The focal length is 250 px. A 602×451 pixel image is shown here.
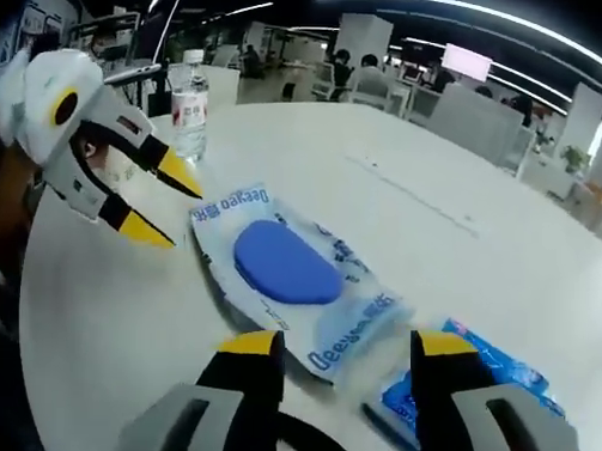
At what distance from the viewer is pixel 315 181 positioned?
380mm

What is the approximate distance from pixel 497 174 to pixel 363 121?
47.0cm

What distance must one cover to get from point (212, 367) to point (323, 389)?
0.106 meters

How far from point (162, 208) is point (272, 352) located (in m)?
0.261

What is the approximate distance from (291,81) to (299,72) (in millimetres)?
245

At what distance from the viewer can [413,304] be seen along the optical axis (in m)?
0.214

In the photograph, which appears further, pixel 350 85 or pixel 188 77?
pixel 350 85

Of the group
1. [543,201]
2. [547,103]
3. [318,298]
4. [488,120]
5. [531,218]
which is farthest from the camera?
[547,103]

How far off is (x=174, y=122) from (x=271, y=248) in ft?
0.846

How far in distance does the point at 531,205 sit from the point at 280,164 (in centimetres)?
65.2

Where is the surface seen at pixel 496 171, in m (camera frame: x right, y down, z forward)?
(0.617, -0.175, 0.627)

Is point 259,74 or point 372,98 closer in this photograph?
point 372,98

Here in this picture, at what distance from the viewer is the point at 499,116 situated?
34.60 inches

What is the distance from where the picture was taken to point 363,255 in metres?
0.263

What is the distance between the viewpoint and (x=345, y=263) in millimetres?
241

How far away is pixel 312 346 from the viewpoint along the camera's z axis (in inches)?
6.49

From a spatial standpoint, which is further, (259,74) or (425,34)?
(259,74)

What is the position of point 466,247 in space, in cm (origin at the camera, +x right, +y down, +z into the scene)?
(22.3, 3.1, 29.3)

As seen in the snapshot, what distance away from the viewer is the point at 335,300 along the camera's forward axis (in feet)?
0.668

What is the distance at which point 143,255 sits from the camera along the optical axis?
0.730ft

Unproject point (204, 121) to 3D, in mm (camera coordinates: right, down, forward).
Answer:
(-154, -156, 347)

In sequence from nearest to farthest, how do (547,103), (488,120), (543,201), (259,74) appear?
(543,201), (488,120), (547,103), (259,74)

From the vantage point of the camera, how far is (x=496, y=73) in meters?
2.994
